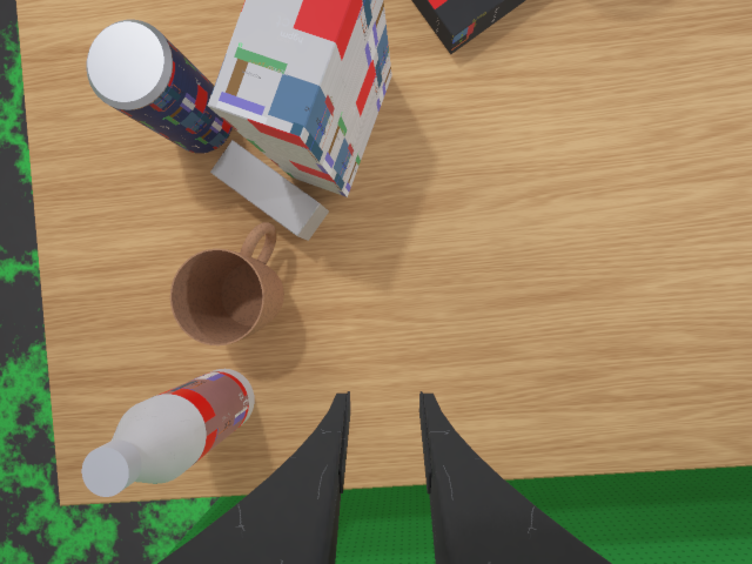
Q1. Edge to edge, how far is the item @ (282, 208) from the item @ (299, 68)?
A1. Approximately 0.2 inches

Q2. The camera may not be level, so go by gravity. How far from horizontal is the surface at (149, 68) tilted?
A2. Approximately 0 deg

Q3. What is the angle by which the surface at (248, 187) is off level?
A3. Approximately 0 deg

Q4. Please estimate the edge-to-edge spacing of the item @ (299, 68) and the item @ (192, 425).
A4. Approximately 7.7 inches

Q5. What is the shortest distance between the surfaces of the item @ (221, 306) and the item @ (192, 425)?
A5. Approximately 1.5 inches

